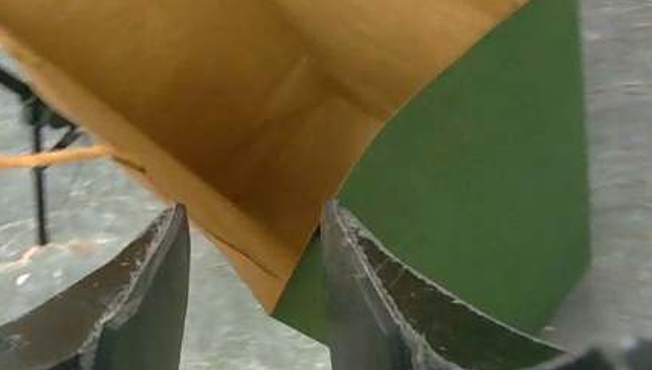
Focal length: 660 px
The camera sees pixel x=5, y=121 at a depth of 61.9 cm.
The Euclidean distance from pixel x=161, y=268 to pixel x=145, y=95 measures 27.5 cm.
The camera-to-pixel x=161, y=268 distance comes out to 10.5 cm.
